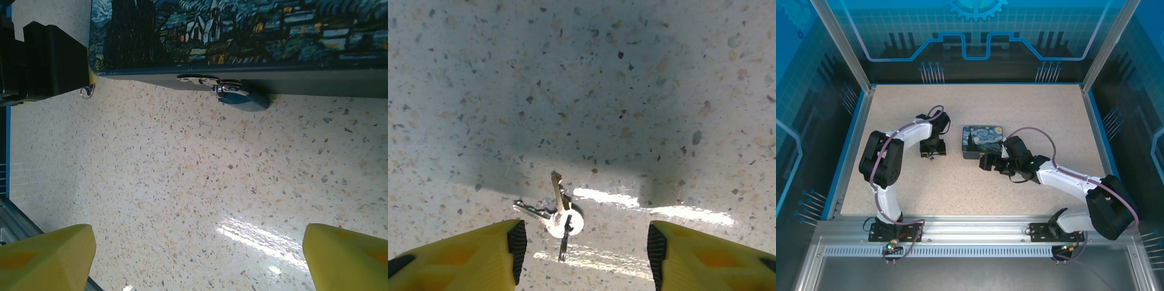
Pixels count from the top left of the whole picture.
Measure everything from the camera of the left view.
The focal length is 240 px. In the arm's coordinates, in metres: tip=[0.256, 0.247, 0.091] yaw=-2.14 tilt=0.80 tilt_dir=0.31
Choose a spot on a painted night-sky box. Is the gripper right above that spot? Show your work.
Painted night-sky box: at (242, 30)
Spot straight below the gripper: (274, 201)
Gap right in the picture ≈ 0.017 m (as if seen from straight overhead; perspective puts the point's pixel left of the landing spot)
Gap up in the picture ≈ 0.077 m
Picture right, in the arm's axes = (cos(yaw), sin(yaw)) = (cos(-2.14), sin(-2.14)) = (-0.539, -0.842)
Picture up, in the arm's axes = (-sin(yaw), cos(yaw)) = (0.842, -0.539)
Move = gap right × picture right + gap up × picture up = 0.017 × (-0.539, -0.842) + 0.077 × (0.842, -0.539) = (0.056, -0.056) m
Target = tip + move = (0.256, 0.247) + (0.056, -0.056) = (0.312, 0.191) m
Distance to move = √(0.056² + (-0.056)²) = 0.079 m
Lined up (within 0.02 m)? 0.079 ≥ 0.02, so no
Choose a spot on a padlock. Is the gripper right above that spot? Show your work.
Padlock: at (241, 98)
Spot straight below the gripper: (274, 201)
Gap right in the picture ≈ -0.008 m
Gap up in the picture ≈ 0.064 m
Picture right, in the arm's axes = (cos(yaw), sin(yaw)) = (cos(-2.14), sin(-2.14)) = (-0.539, -0.842)
Picture up, in the arm's axes = (-sin(yaw), cos(yaw)) = (0.842, -0.539)
Move = gap right × picture right + gap up × picture up = -0.008 × (-0.539, -0.842) + 0.064 × (0.842, -0.539) = (0.058, -0.028) m
Target = tip + move = (0.256, 0.247) + (0.058, -0.028) = (0.314, 0.219) m
Distance to move = √(0.058² + (-0.028)²) = 0.064 m
Lined up (within 0.02 m)? 0.064 ≥ 0.02, so no
